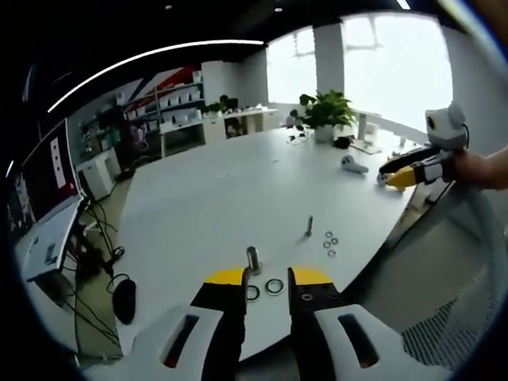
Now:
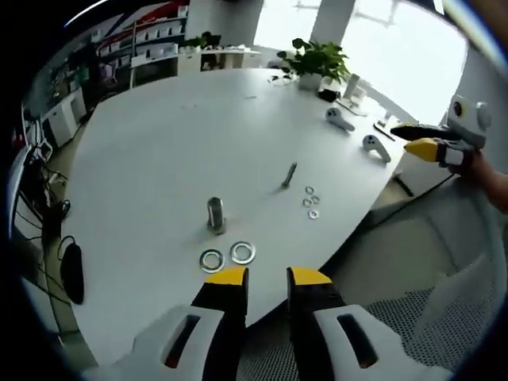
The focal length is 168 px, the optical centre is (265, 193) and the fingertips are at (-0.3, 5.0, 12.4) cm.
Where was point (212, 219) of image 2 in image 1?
[251, 263]
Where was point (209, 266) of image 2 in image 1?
[249, 297]
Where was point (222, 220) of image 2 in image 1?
[258, 263]
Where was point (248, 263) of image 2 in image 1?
[278, 294]
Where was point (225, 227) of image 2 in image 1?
[261, 269]
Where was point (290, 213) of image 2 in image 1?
[313, 255]
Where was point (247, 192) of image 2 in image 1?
[277, 242]
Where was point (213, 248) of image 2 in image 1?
[251, 285]
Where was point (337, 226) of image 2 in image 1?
[353, 260]
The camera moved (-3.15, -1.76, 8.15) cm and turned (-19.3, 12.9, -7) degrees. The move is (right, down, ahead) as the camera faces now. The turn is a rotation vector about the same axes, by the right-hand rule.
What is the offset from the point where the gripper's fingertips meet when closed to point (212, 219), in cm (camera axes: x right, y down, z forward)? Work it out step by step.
Match in image 1: (251, 263)
Lens distortion: too large to triangulate
Depth by eye ≈ 21.8 cm
Right of the camera ≈ -7.3 cm
Down from the camera ≈ 3.5 cm
Offset = (right, down, depth) − fingertips = (-7.3, 3.5, 21.8) − (-0.3, 5.0, 12.4) = (-7.0, -1.5, 9.4) cm
Is that point where the fingertips would close? no
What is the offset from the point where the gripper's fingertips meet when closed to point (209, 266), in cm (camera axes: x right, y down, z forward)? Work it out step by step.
Match in image 1: (249, 297)
Lens distortion: too large to triangulate
Depth by eye ≈ 21.2 cm
Right of the camera ≈ -7.9 cm
Down from the camera ≈ 10.2 cm
Offset = (right, down, depth) − fingertips = (-7.9, 10.2, 21.2) − (-0.3, 5.0, 12.4) = (-7.6, 5.2, 8.8) cm
Is that point where the fingertips would close? no
